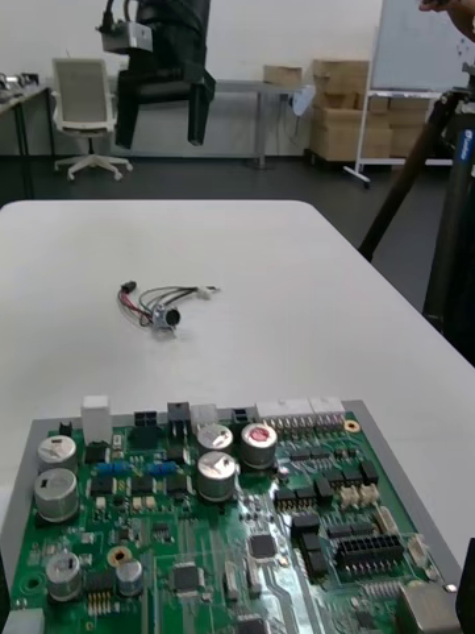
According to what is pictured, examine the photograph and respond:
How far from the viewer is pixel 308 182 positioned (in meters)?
4.636

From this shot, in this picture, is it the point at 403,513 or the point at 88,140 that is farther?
the point at 88,140

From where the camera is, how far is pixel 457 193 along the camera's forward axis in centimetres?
100.6

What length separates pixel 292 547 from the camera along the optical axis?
223 millimetres

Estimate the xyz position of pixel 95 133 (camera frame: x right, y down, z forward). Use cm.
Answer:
(-113.4, -146.4, 408.1)

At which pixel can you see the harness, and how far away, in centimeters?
(161, 305), 68.4 centimeters

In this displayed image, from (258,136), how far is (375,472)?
5.091 metres

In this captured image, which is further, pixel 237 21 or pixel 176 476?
pixel 237 21

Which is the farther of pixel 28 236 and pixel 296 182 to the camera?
pixel 296 182

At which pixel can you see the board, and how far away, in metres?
[233, 550], 0.220 metres

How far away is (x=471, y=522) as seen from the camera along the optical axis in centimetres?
42.0

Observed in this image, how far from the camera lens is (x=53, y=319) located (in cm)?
69.7

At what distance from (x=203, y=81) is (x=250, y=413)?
1.438 feet

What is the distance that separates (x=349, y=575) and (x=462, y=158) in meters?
0.971

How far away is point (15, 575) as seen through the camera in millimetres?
205

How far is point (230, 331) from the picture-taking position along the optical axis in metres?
0.688

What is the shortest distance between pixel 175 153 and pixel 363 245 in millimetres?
4087

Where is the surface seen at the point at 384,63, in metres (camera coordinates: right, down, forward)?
(1.196, -2.054, 4.111)

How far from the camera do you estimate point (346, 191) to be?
4398mm
